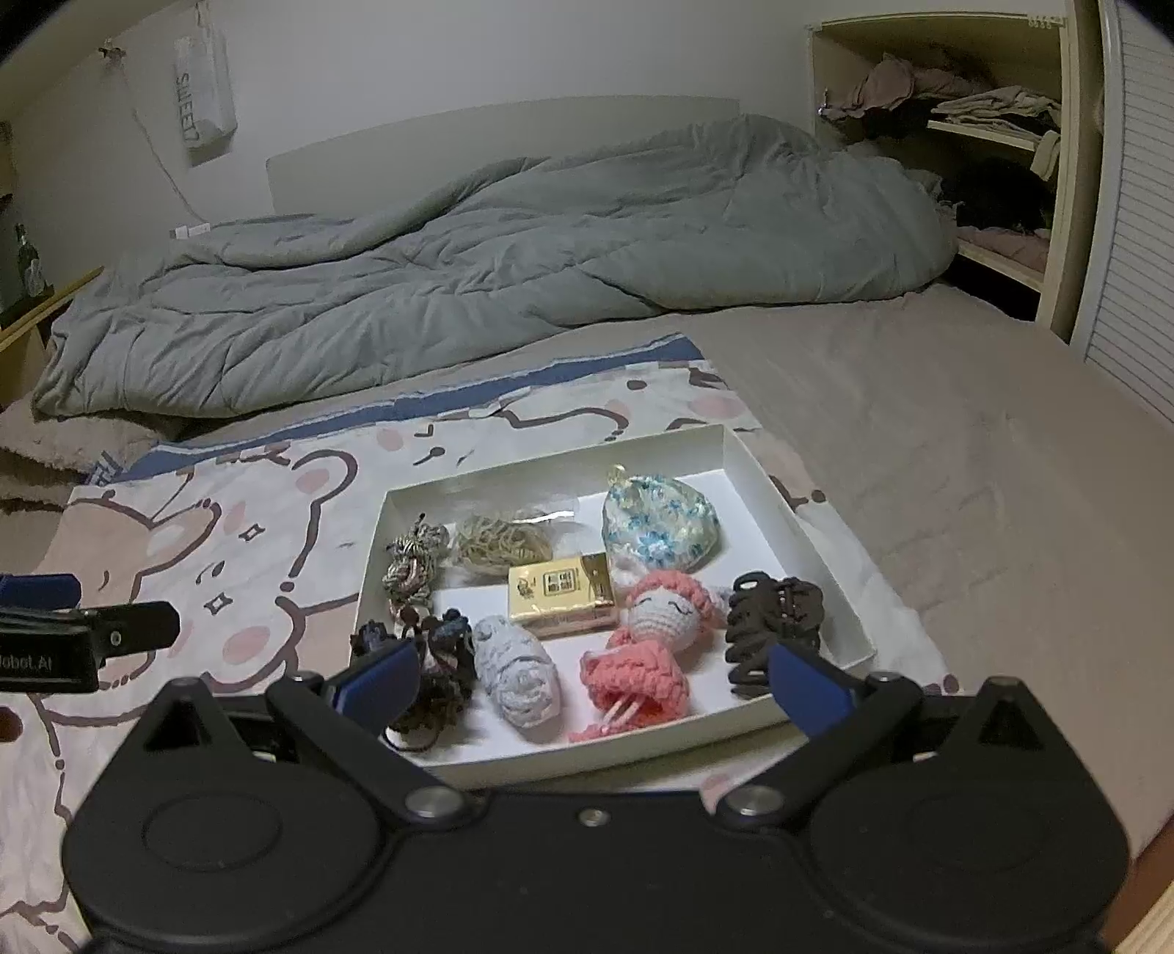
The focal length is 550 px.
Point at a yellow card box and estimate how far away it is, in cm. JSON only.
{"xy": [556, 597], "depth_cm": 37.3}
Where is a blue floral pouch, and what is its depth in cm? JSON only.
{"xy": [658, 525], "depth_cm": 42.2}
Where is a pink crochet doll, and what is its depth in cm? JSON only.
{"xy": [633, 680], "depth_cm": 29.9}
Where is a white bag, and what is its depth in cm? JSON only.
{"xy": [218, 124], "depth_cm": 77.1}
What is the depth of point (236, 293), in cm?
79.1
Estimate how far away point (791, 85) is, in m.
1.07
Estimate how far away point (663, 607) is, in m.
0.33
